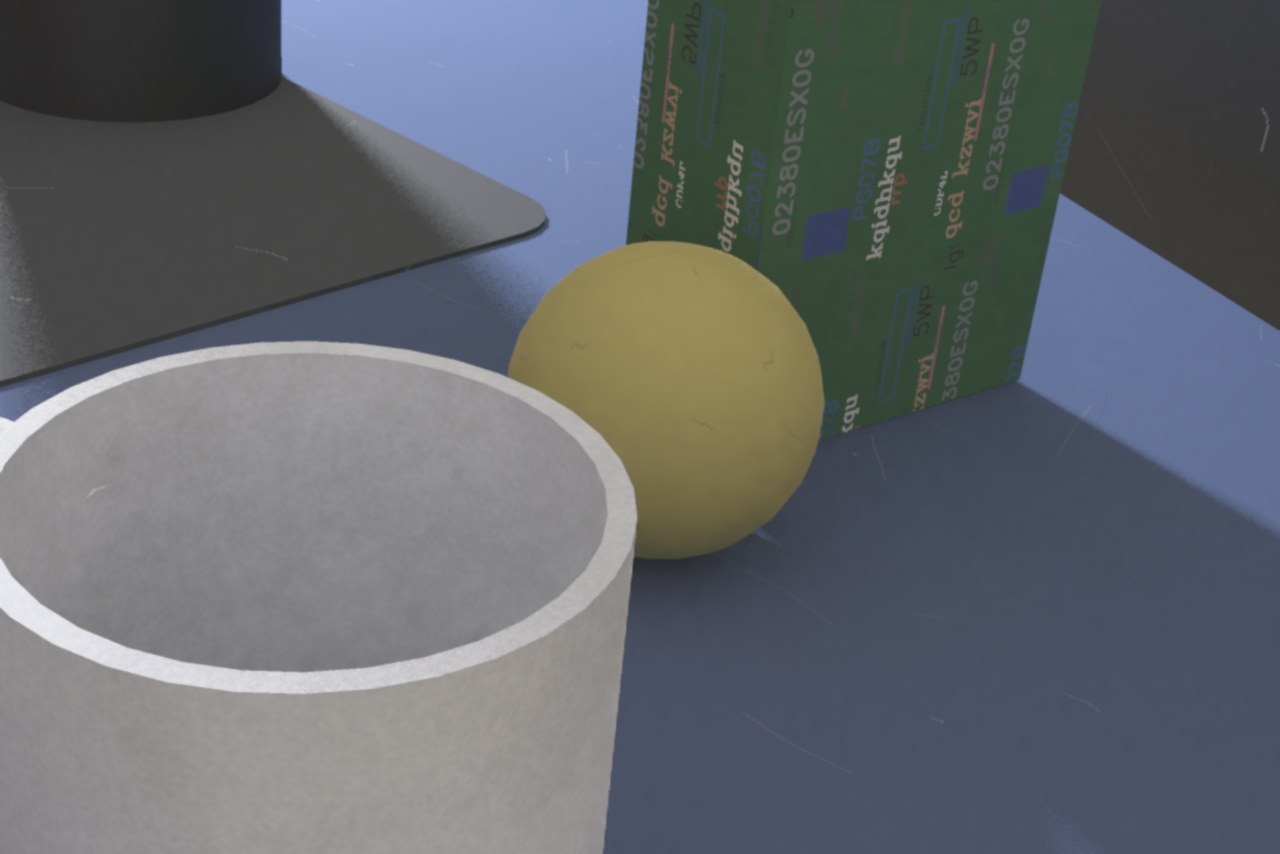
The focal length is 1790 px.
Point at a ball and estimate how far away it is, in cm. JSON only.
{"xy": [682, 386], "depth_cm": 29.2}
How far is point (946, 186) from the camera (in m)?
0.36
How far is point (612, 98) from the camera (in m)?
0.55
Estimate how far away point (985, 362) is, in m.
0.39
